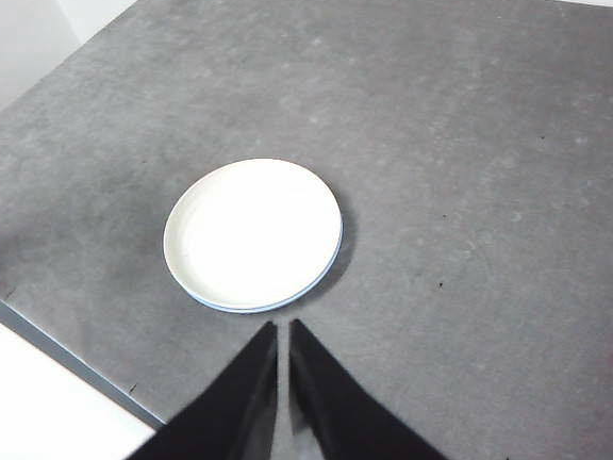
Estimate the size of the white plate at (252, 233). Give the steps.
True size ≈ 20.0 cm
Edge pixels: (173, 275), (332, 196)
Apparent size = √((332 - 173)² + (275 - 196)²) = 178 px
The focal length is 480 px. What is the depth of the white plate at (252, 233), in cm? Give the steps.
Distance from the camera = focal length · true size / apparent size = 480 · 20.0 / 178 = 53.9 cm
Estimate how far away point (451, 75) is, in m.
0.660
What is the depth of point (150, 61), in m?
0.814
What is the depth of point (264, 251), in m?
0.540
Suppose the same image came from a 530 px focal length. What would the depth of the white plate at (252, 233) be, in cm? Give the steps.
Distance from the camera = focal length · true size / apparent size = 530 · 20.0 / 178 = 59.6 cm
